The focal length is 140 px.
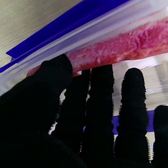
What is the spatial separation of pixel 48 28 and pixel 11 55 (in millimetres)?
73

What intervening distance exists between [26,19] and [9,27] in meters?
0.026

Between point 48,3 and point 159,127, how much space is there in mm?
149

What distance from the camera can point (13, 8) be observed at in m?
0.141

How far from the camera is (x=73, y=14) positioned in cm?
12.7

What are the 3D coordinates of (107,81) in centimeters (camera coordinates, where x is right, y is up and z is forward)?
(2.1, 0.2, 12.1)

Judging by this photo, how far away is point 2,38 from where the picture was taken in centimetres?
16.9

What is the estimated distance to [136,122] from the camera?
11.2 centimetres

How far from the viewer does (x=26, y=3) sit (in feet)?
0.441

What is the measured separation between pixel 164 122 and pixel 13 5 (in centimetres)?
18.0

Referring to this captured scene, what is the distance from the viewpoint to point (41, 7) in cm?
13.3

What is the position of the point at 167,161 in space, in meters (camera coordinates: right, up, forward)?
(0.061, -0.057, 0.102)

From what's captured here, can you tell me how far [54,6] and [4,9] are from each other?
0.184 ft

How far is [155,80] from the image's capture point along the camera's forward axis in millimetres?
167

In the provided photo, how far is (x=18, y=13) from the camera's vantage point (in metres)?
0.143

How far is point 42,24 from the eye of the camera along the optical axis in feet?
0.475

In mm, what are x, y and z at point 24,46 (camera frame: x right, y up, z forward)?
(-71, 45, 165)
